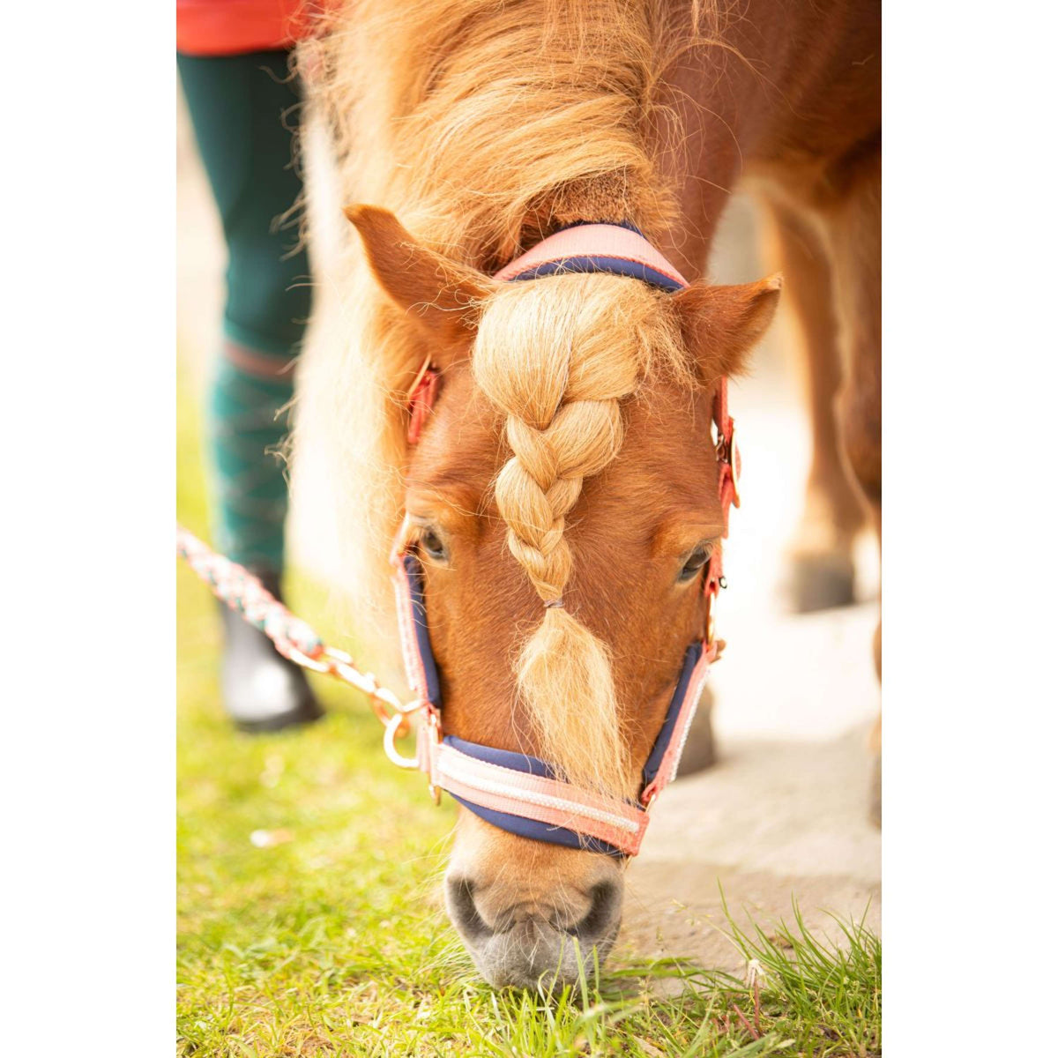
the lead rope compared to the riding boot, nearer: the lead rope
